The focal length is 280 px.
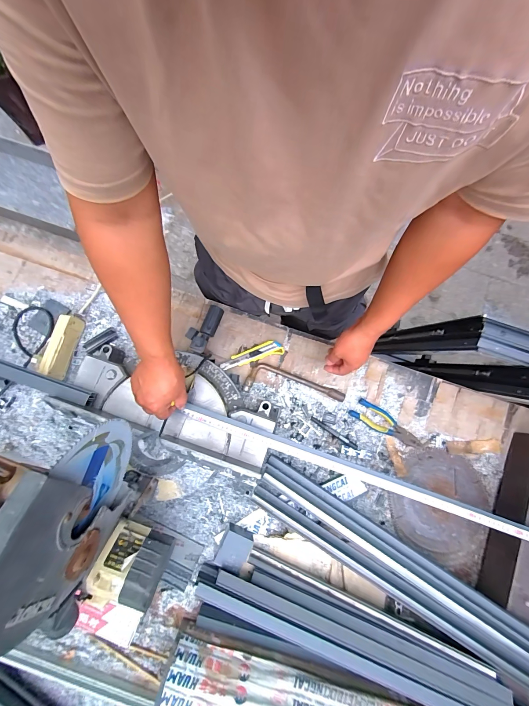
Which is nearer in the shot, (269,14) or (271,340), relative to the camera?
(269,14)

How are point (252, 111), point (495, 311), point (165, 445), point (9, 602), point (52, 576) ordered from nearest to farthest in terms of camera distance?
1. point (252, 111)
2. point (9, 602)
3. point (52, 576)
4. point (165, 445)
5. point (495, 311)

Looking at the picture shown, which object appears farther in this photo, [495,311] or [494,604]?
[495,311]

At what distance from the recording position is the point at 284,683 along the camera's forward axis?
53.9 cm

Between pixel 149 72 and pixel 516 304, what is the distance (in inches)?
79.97

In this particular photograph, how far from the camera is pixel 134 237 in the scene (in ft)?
1.166

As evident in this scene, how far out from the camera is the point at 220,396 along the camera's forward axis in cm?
66.6

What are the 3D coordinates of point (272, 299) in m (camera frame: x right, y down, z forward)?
(0.017, -0.120, 0.633)

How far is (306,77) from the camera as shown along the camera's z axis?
0.195 meters

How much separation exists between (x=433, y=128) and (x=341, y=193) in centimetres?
8.2

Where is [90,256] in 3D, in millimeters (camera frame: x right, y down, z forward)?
(-218, -120, 354)

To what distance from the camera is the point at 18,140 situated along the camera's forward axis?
143.4cm

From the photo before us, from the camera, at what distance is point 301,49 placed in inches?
7.18

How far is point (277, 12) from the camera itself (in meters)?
0.169

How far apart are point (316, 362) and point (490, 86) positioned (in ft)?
1.945

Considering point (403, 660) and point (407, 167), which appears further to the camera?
point (403, 660)

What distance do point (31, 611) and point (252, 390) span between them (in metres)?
0.507

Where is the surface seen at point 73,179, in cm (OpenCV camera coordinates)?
(-19.1, -17.3, 28.1)

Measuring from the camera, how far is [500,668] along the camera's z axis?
561mm

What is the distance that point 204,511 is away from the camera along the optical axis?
0.658m

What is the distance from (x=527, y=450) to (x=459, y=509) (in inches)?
9.45

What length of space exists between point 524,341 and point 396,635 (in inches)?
26.24

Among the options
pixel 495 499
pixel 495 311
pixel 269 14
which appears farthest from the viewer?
pixel 495 311
